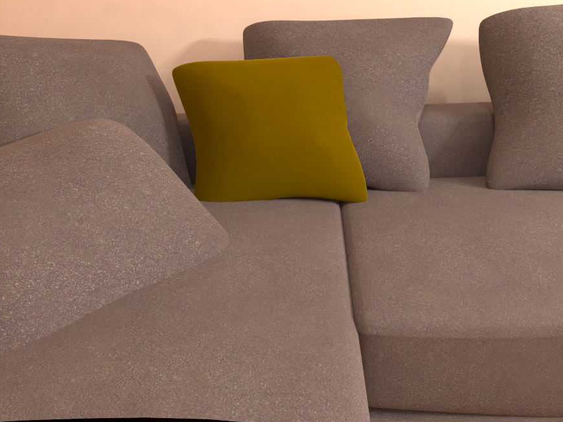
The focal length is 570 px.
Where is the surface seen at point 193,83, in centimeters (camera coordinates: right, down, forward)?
(-28, -41, 184)

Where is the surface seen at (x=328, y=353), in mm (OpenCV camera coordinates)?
(85, 261, 1043)

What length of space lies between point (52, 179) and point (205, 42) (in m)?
1.31

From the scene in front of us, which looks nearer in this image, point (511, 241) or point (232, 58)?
point (511, 241)

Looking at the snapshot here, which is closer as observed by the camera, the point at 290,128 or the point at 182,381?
the point at 182,381

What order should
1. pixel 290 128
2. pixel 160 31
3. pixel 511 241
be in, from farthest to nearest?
pixel 160 31 > pixel 290 128 > pixel 511 241

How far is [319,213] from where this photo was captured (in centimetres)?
172

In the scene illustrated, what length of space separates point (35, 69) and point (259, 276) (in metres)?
0.95

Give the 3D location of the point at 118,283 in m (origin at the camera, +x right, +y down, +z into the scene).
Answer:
(-0.35, 0.15, 1.22)

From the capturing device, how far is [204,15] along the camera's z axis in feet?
7.71

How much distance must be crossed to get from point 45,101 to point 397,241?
1066 mm

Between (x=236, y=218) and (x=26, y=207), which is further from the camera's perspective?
(x=236, y=218)

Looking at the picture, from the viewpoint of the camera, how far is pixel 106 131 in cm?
145

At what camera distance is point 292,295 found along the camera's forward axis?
4.06 ft

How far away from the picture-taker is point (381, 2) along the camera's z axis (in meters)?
2.29

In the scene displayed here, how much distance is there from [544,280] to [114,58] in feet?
4.81

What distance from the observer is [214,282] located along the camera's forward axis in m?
1.28

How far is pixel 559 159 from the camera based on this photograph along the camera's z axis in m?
1.75

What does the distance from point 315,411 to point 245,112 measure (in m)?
1.08

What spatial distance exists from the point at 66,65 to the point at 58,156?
546 millimetres

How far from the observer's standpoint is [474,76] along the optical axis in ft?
7.79

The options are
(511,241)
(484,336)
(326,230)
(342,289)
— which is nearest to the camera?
(484,336)

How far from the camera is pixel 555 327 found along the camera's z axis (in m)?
1.13
